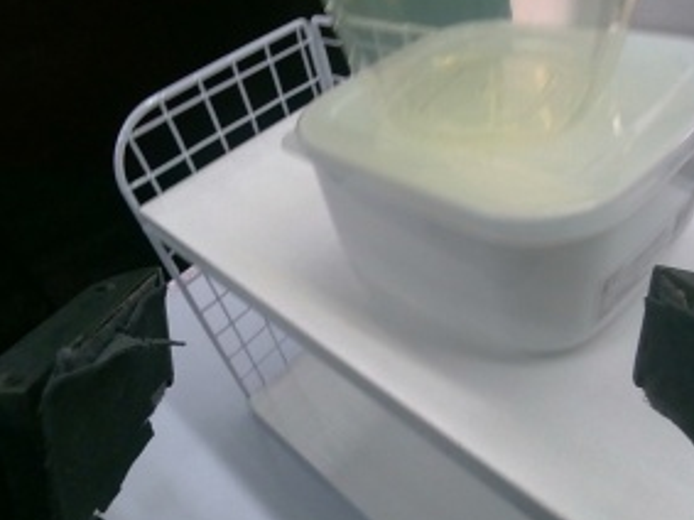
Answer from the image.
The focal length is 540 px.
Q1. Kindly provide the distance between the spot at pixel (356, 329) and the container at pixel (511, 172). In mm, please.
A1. 85 mm

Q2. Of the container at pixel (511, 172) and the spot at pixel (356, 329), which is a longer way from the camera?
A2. the spot at pixel (356, 329)

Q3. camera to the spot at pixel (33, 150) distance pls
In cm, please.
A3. 109.2 cm

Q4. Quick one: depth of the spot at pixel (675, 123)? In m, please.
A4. 0.146 m

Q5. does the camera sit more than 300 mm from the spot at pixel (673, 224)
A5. no

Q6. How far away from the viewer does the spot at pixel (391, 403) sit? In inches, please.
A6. 7.1 in

